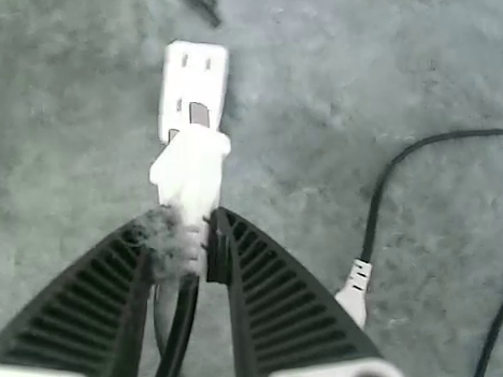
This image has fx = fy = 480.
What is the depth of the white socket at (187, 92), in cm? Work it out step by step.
Real span ≈ 3.1 cm
Opposite edges: (161, 90), (224, 97)
Span in pixels = √((224 − 161)² + (97 − 90)²) = 63 px
Depth = focal length × real span ÷ span in pixels = 480 × 3.1 ÷ 63 = 23.6 cm
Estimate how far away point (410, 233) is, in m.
0.27
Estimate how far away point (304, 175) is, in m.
0.27
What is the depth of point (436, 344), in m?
0.27
